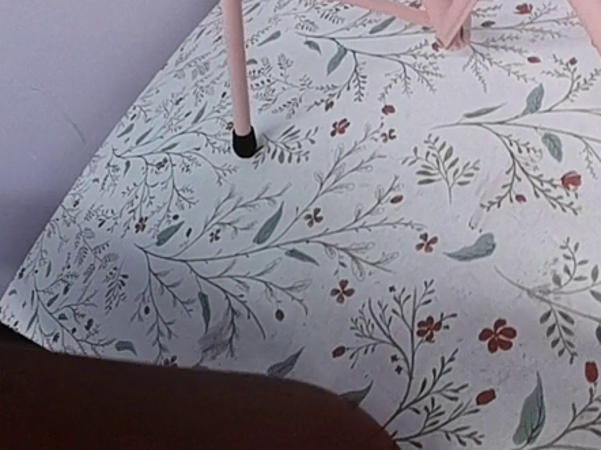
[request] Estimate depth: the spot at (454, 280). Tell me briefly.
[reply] Estimated at 227 mm.
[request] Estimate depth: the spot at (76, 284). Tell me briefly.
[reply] Estimated at 429 mm.
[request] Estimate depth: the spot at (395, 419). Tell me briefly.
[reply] Estimated at 203 mm.
